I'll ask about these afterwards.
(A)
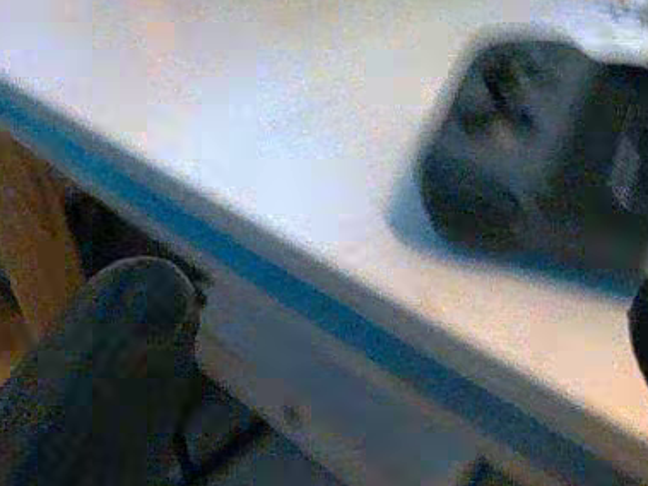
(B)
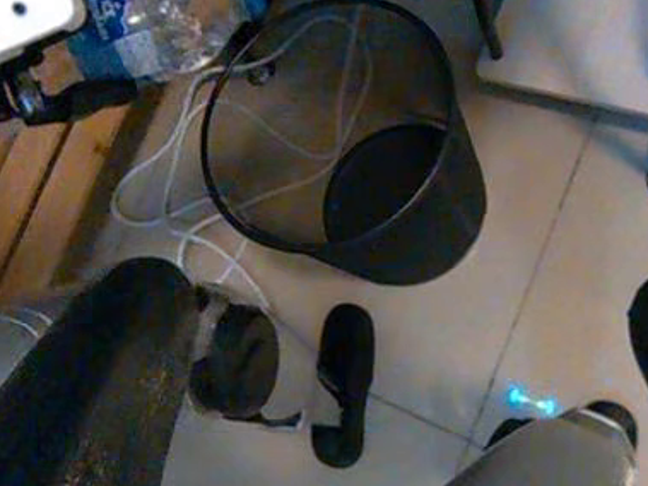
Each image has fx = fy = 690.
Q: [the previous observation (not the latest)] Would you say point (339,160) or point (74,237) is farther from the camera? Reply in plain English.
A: Out of point (339,160) and point (74,237), the one further from the camera is point (74,237).
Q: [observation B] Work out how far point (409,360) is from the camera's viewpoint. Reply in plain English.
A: Point (409,360) is at a depth of 758 millimeters.
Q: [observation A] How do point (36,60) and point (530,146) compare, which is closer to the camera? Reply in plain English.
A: Between point (36,60) and point (530,146), the lens is nearest to point (530,146).
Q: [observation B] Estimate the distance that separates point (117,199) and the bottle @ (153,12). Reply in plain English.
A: The distance of point (117,199) from the bottle @ (153,12) is about 610 millimeters.
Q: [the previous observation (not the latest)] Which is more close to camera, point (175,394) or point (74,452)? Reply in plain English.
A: Checking point (175,394) against point (74,452), the one with less depth is point (74,452).
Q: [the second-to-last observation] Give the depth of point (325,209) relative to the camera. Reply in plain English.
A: The z-distance from the camera to point (325,209) is 225 millimeters.
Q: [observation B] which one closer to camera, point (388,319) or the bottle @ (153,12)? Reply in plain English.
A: Comparing point (388,319) with the bottle @ (153,12), the nearer to the camera is the bottle @ (153,12).
